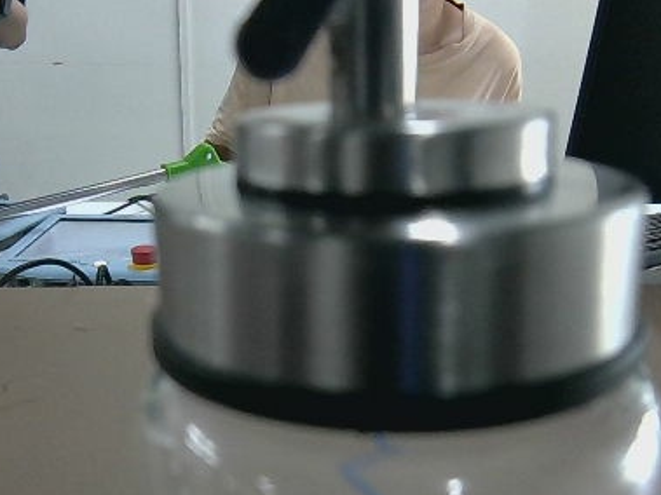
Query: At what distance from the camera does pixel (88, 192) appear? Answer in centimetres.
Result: ~100.7 cm.
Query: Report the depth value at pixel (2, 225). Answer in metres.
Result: ~1.003 m.
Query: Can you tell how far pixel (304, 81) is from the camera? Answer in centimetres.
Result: ~133.1 cm.
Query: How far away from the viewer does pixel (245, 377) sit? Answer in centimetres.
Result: ~29.5 cm.
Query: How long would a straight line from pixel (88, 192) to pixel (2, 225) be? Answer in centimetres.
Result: ~11.5 cm.
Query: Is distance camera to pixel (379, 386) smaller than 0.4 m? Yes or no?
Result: Yes.
